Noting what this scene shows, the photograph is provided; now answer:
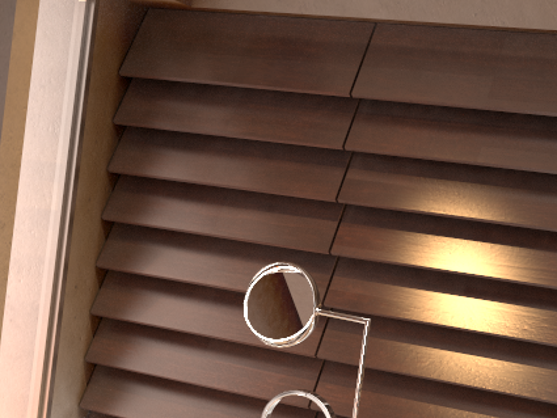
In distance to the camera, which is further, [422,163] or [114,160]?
[114,160]

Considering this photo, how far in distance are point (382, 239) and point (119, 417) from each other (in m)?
1.28

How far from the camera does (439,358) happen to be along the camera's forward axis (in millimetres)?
4026

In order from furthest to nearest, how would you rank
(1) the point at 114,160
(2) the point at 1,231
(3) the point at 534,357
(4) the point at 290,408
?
(1) the point at 114,160, (4) the point at 290,408, (3) the point at 534,357, (2) the point at 1,231

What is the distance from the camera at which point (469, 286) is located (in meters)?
4.03

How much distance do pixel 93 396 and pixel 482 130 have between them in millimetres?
1856

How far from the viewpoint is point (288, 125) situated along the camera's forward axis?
4298mm

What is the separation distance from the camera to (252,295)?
2513 millimetres

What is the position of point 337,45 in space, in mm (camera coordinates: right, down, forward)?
(218, -601, 4305)

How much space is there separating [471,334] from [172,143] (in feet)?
4.55

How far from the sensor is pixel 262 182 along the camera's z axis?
4.31 m

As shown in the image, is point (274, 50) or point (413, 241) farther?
point (274, 50)

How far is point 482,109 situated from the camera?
397 cm

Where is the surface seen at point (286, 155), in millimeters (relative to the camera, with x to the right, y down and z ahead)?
(30, -199, 4347)

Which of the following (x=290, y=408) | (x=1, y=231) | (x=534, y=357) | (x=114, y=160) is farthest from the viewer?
(x=114, y=160)

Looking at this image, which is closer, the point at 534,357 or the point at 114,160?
the point at 534,357

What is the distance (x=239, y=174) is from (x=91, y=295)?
0.79 meters

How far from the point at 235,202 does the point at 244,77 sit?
18.4 inches

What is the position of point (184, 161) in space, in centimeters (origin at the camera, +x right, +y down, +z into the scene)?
(-36, -18, 448)

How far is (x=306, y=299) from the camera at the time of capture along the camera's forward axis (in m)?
2.46

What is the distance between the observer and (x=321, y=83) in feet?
13.9

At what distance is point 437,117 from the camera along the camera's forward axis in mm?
4110

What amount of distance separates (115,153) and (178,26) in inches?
21.9
